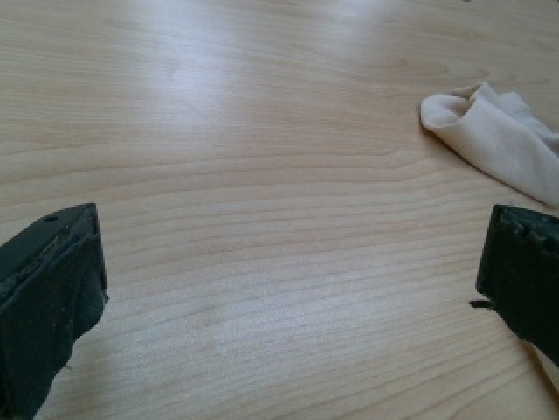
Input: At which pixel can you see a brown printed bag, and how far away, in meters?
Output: This photo doesn't show any brown printed bag.
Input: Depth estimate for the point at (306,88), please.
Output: Estimated at 0.229 m.
